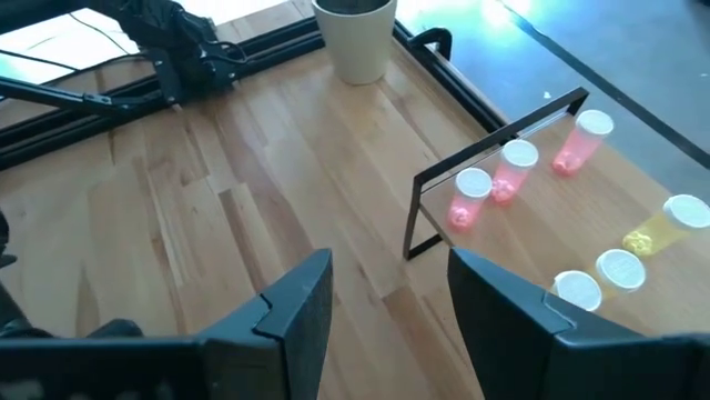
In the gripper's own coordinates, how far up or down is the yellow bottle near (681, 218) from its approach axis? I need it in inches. It's 1.6 in down in the gripper's frame.
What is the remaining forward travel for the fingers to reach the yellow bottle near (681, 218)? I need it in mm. Roughly 130 mm ahead of the tips.
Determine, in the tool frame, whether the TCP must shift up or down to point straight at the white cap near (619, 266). Move down.
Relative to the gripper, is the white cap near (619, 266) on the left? no
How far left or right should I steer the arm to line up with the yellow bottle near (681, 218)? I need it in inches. 8.2 in right, more or less.
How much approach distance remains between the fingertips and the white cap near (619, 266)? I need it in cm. Approx. 10.5 cm.
